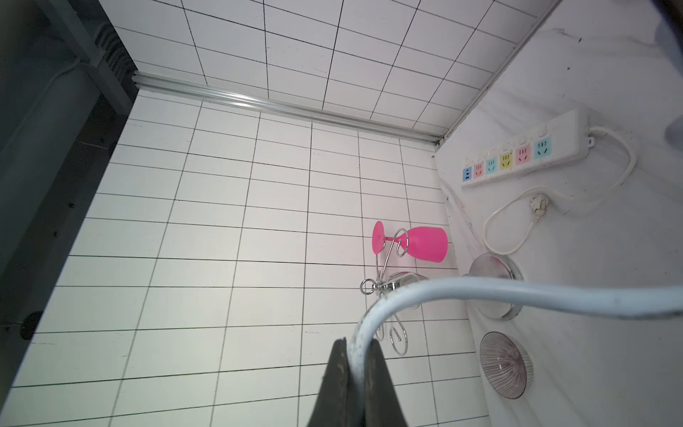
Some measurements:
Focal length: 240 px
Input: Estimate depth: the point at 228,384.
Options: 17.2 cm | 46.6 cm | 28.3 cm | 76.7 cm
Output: 46.6 cm
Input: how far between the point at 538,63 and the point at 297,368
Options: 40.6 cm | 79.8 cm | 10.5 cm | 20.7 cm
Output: 79.8 cm
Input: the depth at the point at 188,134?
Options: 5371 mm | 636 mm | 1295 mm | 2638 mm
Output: 636 mm
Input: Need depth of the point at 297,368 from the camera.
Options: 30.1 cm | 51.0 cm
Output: 51.0 cm
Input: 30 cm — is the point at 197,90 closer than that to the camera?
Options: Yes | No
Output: No
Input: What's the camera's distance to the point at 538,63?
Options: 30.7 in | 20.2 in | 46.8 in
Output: 20.2 in
